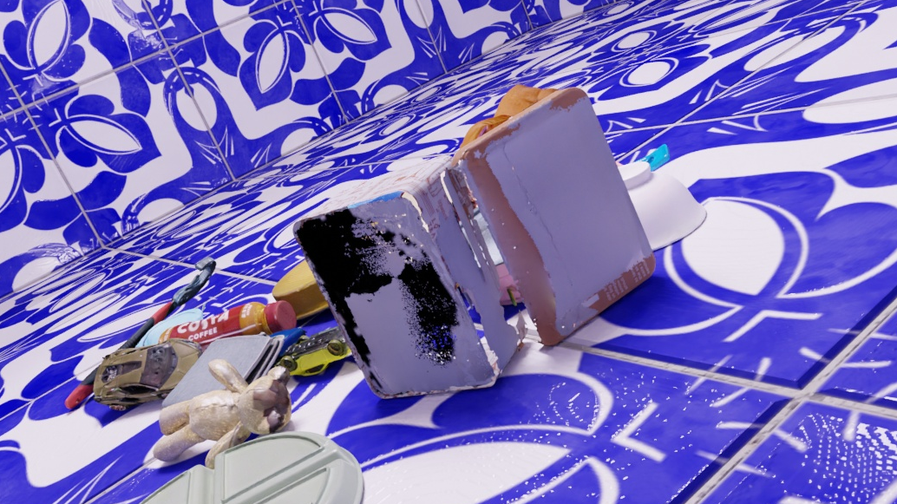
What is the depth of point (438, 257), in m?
0.576
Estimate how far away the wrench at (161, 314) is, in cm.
109.0
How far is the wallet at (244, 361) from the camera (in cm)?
82.9
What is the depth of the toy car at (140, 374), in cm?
92.5
